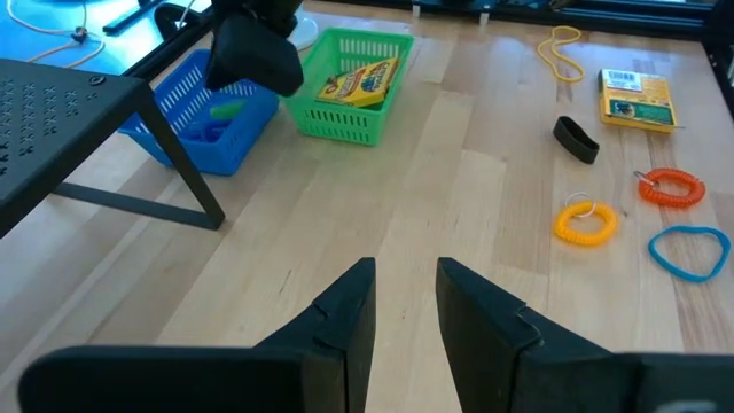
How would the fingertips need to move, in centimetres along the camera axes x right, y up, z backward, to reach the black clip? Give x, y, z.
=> (20.4, 9.3, -27.4)
